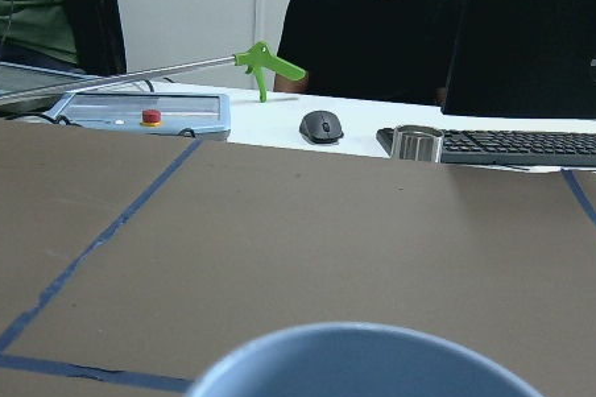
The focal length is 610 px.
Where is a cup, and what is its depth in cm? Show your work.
Position in the image: (413, 141)
Edge pixels: (393, 140), (440, 145)
Size in the image = sqrt((440 - 393)**2 + (145 - 140)**2) = 47 px
Actual size ~ 5.4 cm
Distance from the camera = focal length * actual size / size in the image = 610 * 5.4 / 47 = 70.1 cm
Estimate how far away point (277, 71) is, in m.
1.265
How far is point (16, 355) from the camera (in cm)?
32.7
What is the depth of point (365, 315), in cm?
38.4
